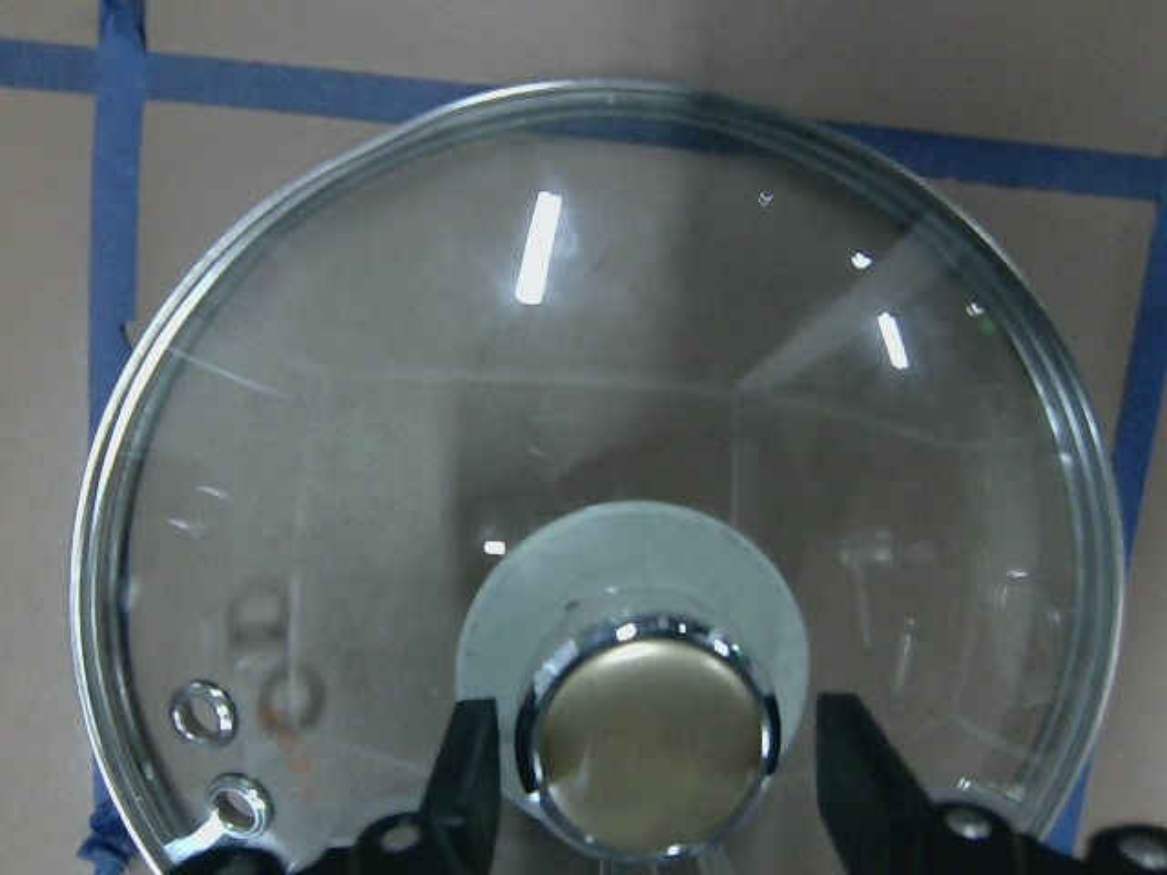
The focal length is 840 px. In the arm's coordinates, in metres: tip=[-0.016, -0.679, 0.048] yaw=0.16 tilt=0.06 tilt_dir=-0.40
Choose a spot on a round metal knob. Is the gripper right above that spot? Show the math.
Round metal knob: pixel (644, 720)
Spot straight below the gripper: (653, 743)
Offset right in the image ≈ -0.004 m
Offset up in the image ≈ 0.013 m
Image right, in the arm's axes = (cos(yaw), sin(yaw)) = (cos(0.16), sin(0.16)) = (0.987, 0.159)
Image up, in the arm's axes = (-sin(yaw), cos(yaw)) = (-0.159, 0.987)
Move = offset right × image right + offset up × image up = -0.004 × (0.987, 0.159) + 0.013 × (-0.159, 0.987) = (-0.006, 0.012) m
Target = tip + move = (-0.016, -0.679) + (-0.006, 0.012) = (-0.022, -0.667) m
Distance to move = √((-0.006)² + 0.012²) = 0.013 m
Lined up (within 0.02 m)? 0.013 < 0.02, so yes
